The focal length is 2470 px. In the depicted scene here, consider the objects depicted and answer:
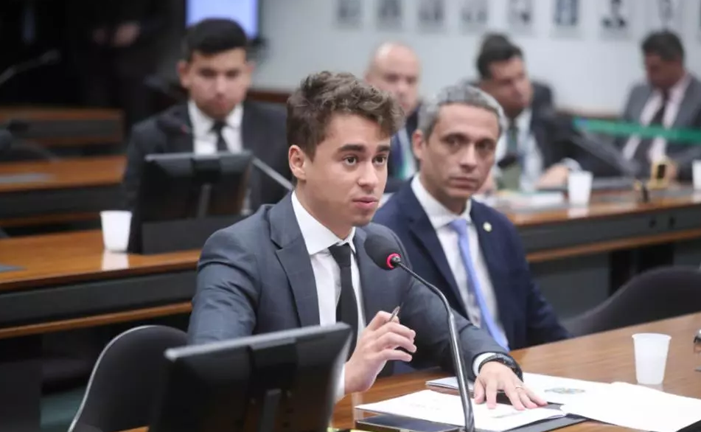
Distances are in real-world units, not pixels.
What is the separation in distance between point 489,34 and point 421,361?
8216 mm

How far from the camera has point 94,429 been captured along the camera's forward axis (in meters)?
4.86

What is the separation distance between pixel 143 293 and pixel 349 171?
7.33 feet

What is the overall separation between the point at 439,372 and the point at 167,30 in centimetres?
1628

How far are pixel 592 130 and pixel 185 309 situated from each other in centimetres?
838

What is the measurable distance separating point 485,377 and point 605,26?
422 inches

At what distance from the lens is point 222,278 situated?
181 inches

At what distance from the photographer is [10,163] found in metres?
11.4

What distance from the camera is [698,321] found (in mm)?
6238

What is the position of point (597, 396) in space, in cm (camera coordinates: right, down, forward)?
(47, 34, 469)

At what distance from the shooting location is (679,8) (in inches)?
575

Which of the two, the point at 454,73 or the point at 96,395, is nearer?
the point at 96,395

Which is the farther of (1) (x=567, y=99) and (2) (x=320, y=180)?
(1) (x=567, y=99)

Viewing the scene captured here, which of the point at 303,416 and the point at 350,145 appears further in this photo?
the point at 350,145

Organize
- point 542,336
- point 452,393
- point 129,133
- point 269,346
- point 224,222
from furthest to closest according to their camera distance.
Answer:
1. point 129,133
2. point 224,222
3. point 542,336
4. point 452,393
5. point 269,346

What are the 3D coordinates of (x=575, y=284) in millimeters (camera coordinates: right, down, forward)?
(861, 261, 9460)

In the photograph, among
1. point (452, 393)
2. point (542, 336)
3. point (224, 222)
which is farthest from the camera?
point (224, 222)

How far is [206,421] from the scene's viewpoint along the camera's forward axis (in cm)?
333

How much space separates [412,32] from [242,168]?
32.4 ft

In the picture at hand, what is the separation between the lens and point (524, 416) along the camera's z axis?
4.36 metres

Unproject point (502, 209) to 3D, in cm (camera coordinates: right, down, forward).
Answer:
(58, -2, 936)

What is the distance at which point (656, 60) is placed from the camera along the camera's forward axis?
13.7 m

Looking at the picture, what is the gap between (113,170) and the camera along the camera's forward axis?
11.3 m
